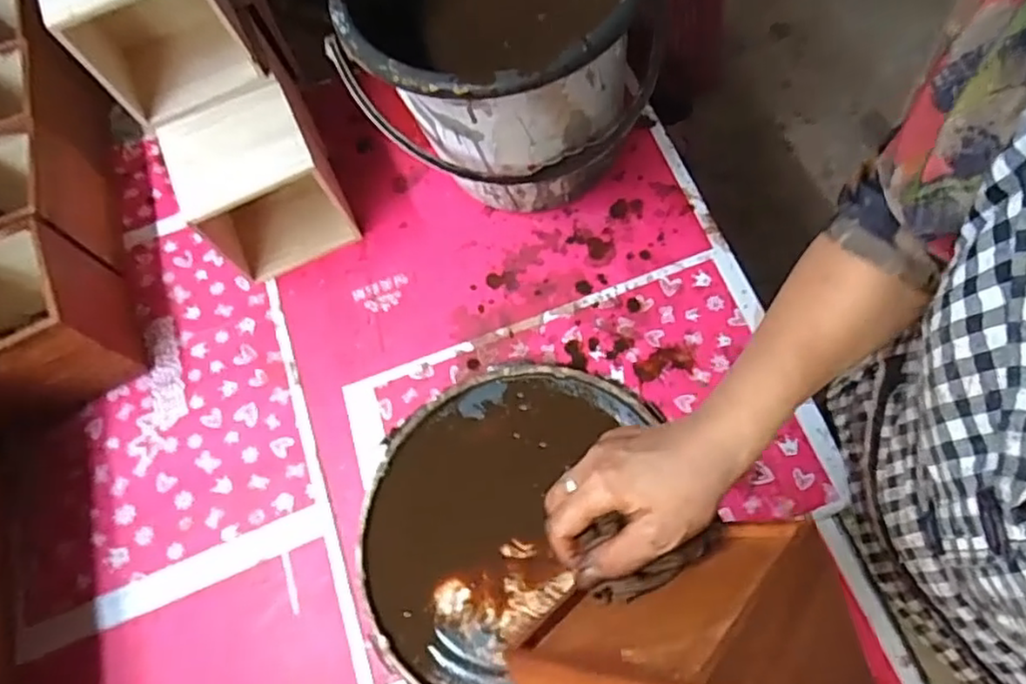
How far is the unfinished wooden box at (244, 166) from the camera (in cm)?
69.9
